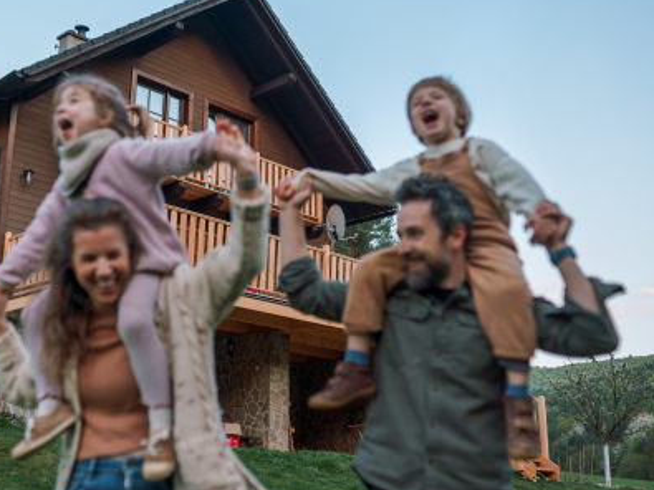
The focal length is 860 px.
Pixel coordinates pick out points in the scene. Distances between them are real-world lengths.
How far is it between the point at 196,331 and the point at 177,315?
0.22 ft

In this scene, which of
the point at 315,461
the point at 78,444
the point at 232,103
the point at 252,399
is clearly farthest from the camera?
the point at 232,103

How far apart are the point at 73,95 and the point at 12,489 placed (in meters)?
7.24

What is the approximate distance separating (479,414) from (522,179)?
648 mm

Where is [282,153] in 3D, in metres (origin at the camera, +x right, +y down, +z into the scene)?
(-0.97, -2.00, 18.59)

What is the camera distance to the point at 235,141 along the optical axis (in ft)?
7.23

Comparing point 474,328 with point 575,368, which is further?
point 575,368

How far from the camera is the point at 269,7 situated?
17254mm

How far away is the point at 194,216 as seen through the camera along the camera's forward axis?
13.0 metres

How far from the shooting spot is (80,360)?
2323 millimetres

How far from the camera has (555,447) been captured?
3220 cm

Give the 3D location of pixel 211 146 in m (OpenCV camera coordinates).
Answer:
(-0.30, -0.26, 2.20)

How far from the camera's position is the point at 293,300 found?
2620 millimetres

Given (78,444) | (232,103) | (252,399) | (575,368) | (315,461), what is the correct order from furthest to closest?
(575,368), (232,103), (252,399), (315,461), (78,444)

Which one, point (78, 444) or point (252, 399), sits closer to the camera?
point (78, 444)

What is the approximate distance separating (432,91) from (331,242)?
53.0ft

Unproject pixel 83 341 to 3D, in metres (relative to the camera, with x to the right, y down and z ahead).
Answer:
(-0.67, 0.27, 2.32)

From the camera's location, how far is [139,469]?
222 centimetres

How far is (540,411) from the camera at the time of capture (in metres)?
16.2

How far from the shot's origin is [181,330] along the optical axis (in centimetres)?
226

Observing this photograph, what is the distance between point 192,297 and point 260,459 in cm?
951

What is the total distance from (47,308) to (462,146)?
130 centimetres

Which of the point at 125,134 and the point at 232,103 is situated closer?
the point at 125,134
